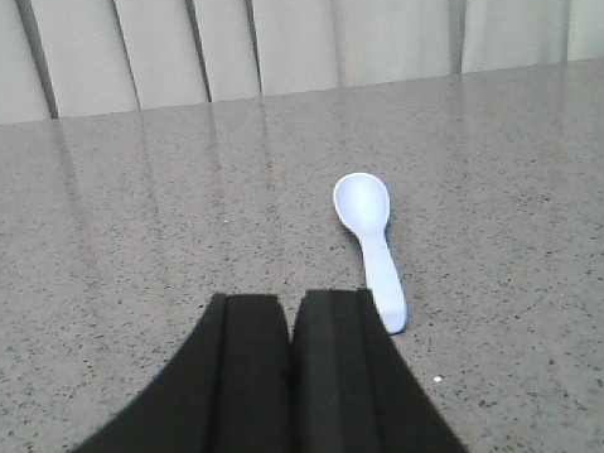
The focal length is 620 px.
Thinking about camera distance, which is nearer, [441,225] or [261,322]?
[261,322]

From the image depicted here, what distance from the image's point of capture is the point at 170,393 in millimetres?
81

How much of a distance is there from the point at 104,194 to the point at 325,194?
18.4 centimetres

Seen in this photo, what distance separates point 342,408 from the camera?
0.08 m

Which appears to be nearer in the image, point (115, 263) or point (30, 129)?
point (115, 263)

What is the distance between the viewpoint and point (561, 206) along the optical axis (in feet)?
1.36

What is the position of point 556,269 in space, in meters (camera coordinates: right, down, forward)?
(0.141, 0.023, 0.353)

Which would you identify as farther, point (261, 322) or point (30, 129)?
point (30, 129)

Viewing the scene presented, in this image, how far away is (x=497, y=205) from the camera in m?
0.43

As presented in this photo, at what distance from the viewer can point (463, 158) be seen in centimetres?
50.3

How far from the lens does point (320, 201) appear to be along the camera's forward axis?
0.46m

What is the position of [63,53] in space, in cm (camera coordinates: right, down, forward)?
(-26.5, -19.2, 68.1)

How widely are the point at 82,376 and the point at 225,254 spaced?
0.396 feet

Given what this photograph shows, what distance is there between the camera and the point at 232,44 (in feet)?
2.26

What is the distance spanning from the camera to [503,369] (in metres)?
0.29

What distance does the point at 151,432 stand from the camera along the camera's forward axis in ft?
0.24

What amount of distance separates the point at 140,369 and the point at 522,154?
0.34m

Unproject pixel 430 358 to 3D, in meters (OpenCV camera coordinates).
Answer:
(0.060, 0.061, 0.298)

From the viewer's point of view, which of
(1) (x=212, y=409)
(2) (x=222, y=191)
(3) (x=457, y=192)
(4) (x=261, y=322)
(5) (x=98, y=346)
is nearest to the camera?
(1) (x=212, y=409)

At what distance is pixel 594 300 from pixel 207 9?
1.660 ft

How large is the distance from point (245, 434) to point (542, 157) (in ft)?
1.52

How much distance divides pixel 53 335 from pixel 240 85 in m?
0.43

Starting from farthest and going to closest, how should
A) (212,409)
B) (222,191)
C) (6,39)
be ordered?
1. (6,39)
2. (222,191)
3. (212,409)
